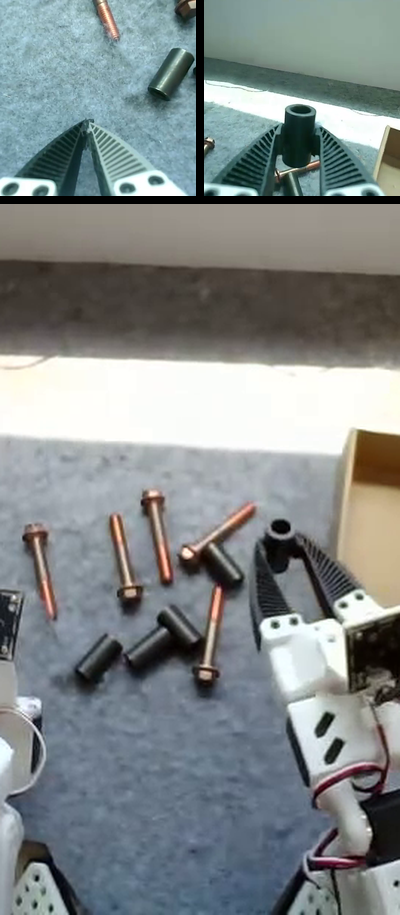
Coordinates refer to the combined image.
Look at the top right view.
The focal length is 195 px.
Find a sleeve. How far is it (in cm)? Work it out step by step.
Position in the image: (299, 118)
Endpoints: (298, 104), (299, 167)
Size in pixels = sqrt((299 - 298)**2 + (167 - 104)**2) = 63 px
True size ~ 4.1 cm
Distance = focal length * true size / size in pixels = 195 * 4.1 / 63 = 12.7 cm
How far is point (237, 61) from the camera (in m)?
0.571
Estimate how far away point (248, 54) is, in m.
0.548
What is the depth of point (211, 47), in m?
0.579
